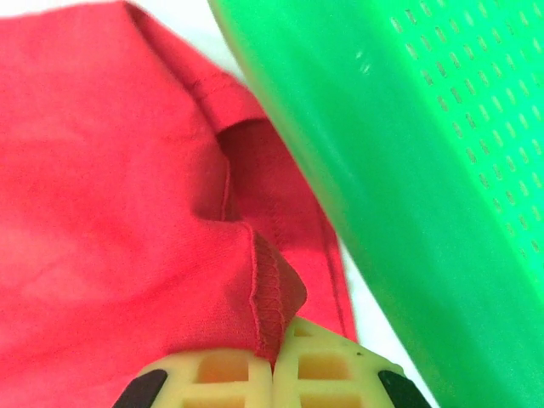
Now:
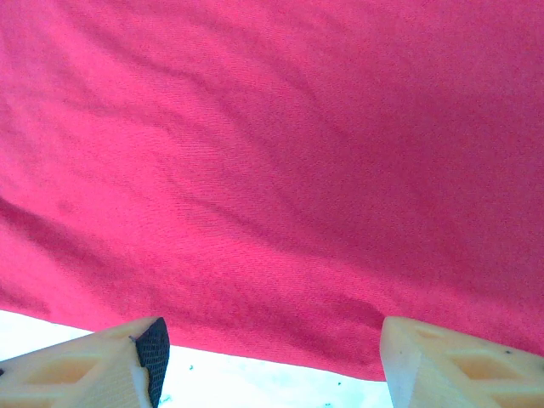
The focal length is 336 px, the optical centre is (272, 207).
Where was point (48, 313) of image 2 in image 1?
out of view
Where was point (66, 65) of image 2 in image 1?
out of view
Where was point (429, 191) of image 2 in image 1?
out of view
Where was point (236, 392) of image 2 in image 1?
out of view
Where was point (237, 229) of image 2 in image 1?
out of view
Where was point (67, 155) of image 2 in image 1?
out of view
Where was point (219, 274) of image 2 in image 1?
out of view
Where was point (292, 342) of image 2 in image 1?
out of view
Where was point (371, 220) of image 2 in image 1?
out of view
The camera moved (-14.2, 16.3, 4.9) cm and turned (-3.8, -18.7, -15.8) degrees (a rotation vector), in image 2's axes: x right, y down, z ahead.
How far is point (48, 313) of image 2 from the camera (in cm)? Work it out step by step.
In image 1: out of view, so can't triangulate
Depth by eye ~ 18.1 cm
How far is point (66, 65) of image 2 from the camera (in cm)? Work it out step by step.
In image 1: out of view, so can't triangulate
Depth by eye ~ 16.1 cm
